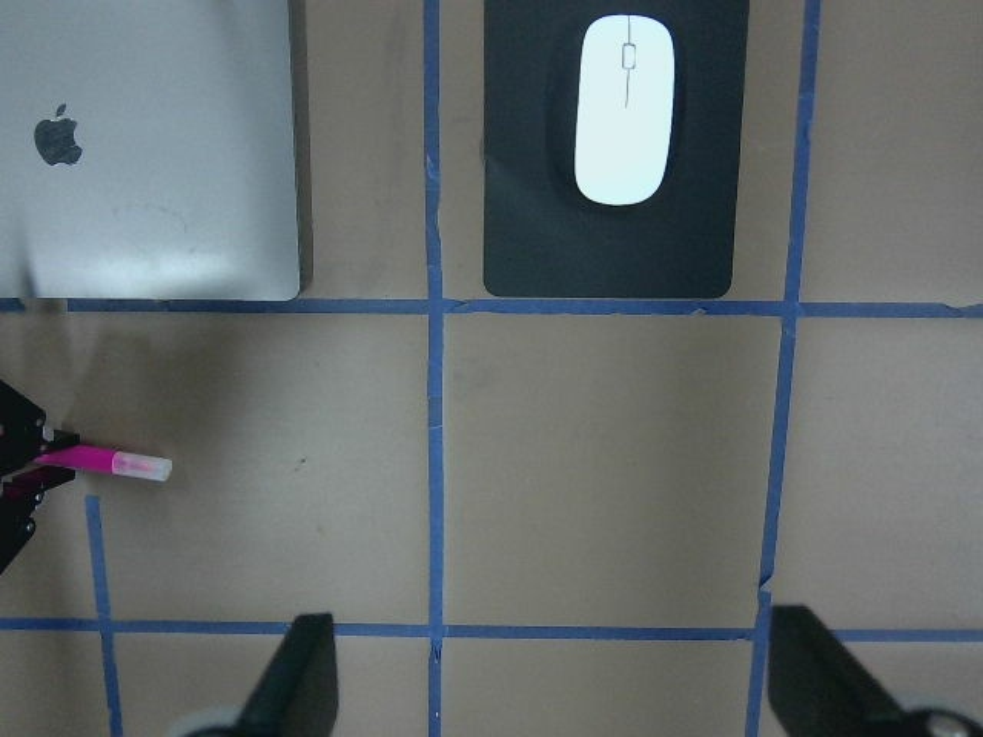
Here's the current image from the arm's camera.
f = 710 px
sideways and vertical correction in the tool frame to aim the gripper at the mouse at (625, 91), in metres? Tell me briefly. You'd move 0.067 metres to the right and 0.195 metres up.
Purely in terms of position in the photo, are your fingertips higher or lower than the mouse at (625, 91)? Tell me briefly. The fingertips are lower in the photo.
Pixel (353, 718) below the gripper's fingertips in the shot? Yes.
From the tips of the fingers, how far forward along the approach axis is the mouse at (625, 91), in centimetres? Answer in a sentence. Moving straight along its axis, the tool tip reaches the level of the mouse at (625, 91) after 30.0 centimetres.
